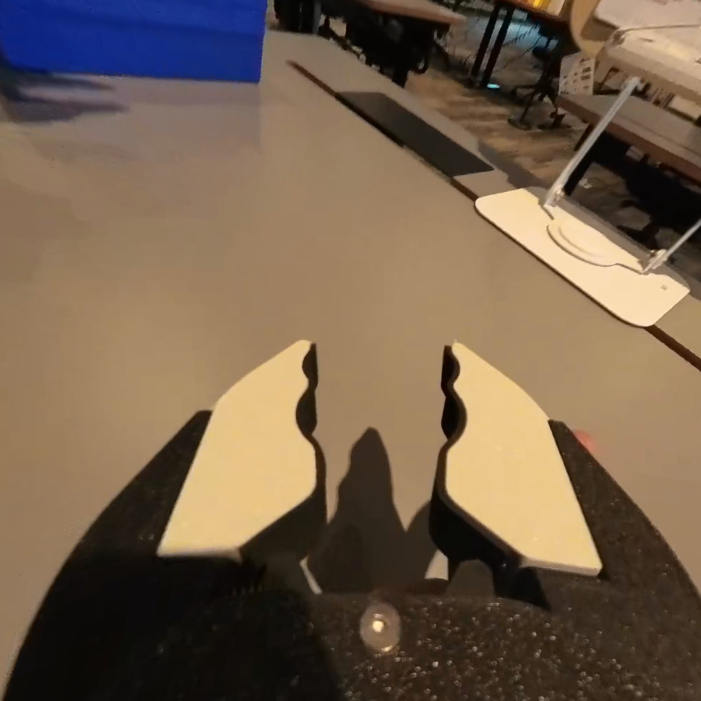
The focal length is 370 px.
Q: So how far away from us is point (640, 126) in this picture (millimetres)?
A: 1317
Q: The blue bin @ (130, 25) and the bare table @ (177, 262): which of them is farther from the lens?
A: blue bin
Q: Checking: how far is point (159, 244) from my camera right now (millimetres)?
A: 280
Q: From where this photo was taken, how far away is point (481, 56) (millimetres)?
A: 4130
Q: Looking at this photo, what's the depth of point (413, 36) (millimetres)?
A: 2259
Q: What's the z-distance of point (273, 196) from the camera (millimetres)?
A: 353
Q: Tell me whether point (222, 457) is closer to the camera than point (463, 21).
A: yep
